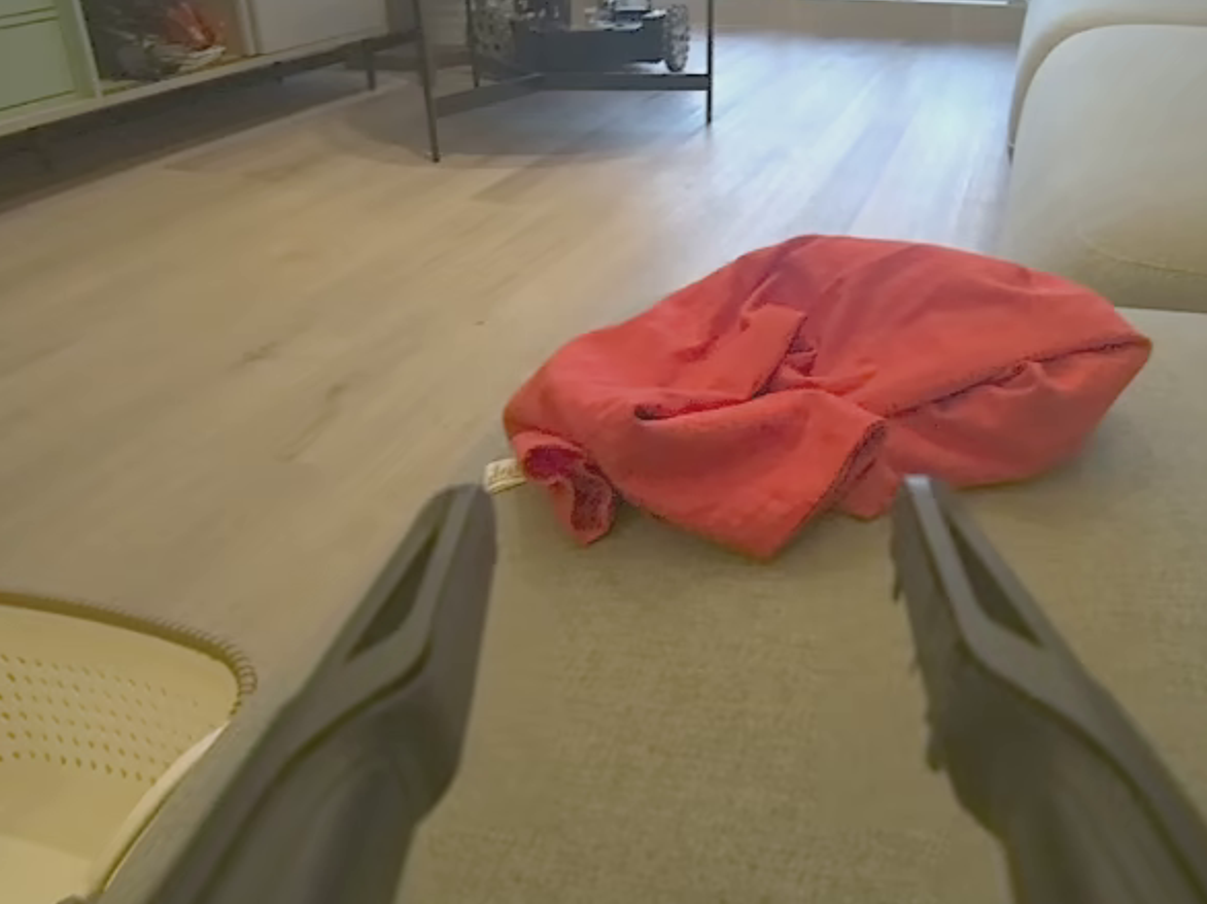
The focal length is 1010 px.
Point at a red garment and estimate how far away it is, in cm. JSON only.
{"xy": [855, 365], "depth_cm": 37.8}
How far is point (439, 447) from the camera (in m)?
1.139
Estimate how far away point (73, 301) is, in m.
1.493
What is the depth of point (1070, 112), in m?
1.076
